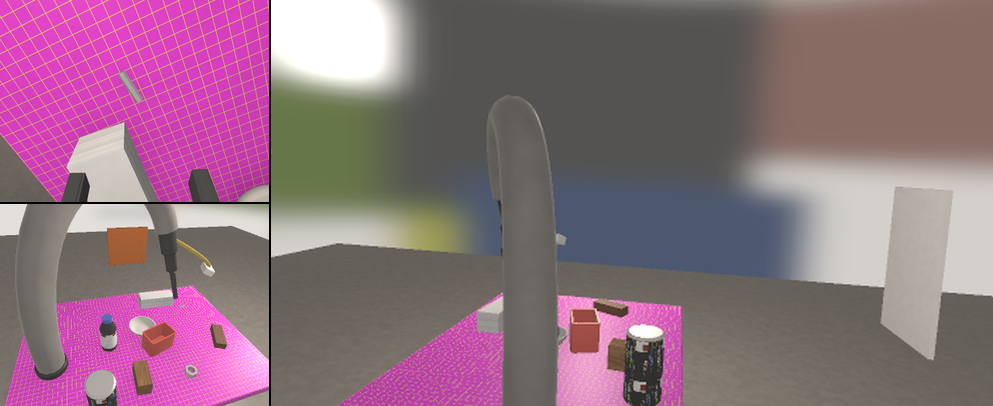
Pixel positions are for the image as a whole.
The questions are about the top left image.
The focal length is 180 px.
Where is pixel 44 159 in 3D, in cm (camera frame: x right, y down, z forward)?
(-10.5, 6.8, 20.9)

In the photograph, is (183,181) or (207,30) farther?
(183,181)

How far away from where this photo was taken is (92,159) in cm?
15.4

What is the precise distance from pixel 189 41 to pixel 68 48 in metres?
0.113

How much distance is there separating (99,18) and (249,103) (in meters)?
0.176

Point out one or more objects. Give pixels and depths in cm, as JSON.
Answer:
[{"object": "block", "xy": [112, 167], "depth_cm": 15.8}]

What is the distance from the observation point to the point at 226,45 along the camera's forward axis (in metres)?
0.171

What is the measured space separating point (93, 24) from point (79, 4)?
0.019 meters

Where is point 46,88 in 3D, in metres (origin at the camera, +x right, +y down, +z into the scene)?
(-0.088, -0.012, 0.179)

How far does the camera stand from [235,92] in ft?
0.619

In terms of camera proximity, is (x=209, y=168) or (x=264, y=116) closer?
(x=264, y=116)

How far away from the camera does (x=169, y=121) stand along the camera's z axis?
0.648 feet

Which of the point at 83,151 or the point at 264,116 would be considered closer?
the point at 83,151

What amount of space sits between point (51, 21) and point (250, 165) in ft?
0.896

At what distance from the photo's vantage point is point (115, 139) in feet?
0.558

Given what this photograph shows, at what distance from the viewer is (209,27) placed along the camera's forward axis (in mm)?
165

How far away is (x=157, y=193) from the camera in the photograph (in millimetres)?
234

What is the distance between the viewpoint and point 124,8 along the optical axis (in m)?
0.157
